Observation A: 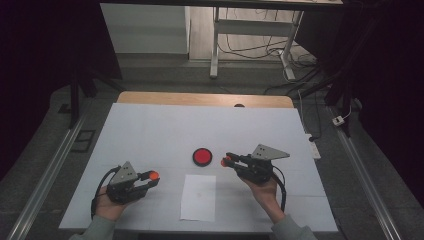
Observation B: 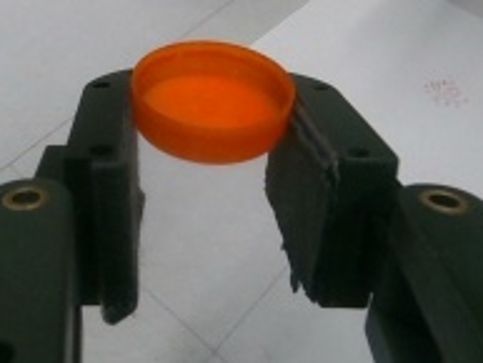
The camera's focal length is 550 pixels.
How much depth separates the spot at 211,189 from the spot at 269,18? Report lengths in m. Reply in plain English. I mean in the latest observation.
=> Approximately 0.05 m.
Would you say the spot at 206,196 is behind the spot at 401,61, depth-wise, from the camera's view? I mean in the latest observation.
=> no
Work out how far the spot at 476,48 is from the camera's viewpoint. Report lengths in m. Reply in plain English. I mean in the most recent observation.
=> It's about 0.24 m away.
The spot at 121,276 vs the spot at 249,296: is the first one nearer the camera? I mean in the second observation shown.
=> yes
